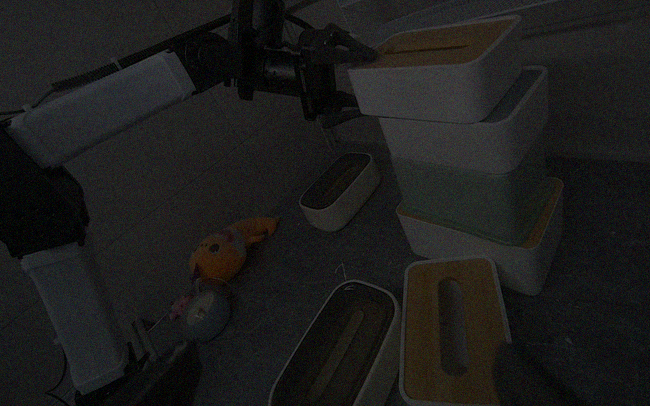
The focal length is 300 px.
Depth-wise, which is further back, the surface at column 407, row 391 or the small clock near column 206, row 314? the small clock near column 206, row 314
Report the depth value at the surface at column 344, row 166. about 72.8cm
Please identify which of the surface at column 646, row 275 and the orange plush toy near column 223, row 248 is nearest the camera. the surface at column 646, row 275
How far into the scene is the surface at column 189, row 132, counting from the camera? about 78.4cm
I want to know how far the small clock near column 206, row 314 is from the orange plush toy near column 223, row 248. about 12.9cm
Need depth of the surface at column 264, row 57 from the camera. about 40.6cm
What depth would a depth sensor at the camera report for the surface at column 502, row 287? about 42.7cm
